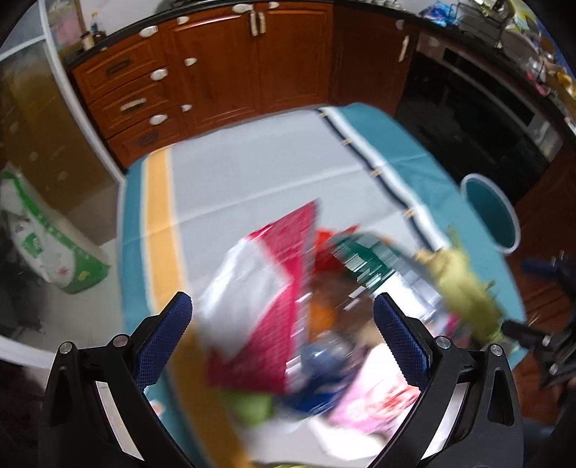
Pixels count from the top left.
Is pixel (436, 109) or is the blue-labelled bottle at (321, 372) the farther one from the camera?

pixel (436, 109)

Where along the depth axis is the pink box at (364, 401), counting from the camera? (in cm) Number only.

14.8

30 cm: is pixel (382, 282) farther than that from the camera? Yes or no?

no

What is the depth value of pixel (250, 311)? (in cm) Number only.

17.0

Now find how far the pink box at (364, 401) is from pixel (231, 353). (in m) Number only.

0.125

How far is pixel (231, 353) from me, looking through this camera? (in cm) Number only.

15.9

